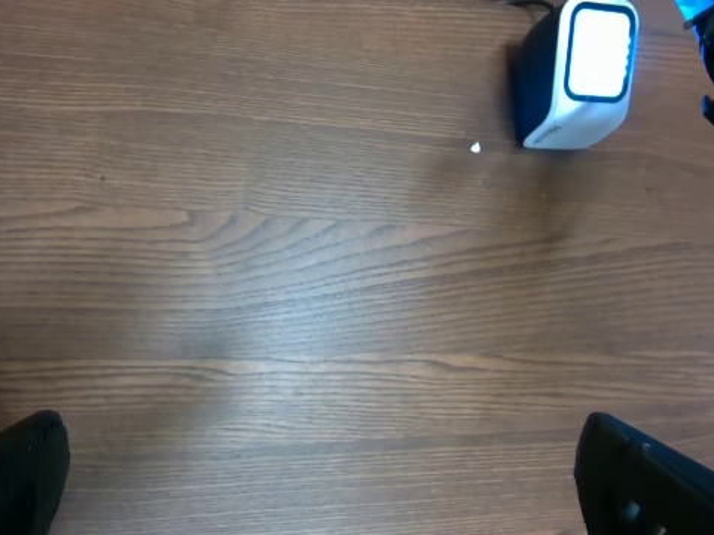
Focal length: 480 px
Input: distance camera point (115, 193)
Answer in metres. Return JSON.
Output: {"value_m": 0.38}
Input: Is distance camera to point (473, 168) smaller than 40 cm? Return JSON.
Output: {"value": false}
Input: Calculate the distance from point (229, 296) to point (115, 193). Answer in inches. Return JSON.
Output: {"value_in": 5}
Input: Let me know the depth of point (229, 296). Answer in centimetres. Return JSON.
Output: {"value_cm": 40}
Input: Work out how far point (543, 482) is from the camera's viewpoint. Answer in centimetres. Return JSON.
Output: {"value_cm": 47}
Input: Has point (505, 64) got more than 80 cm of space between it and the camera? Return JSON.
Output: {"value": false}
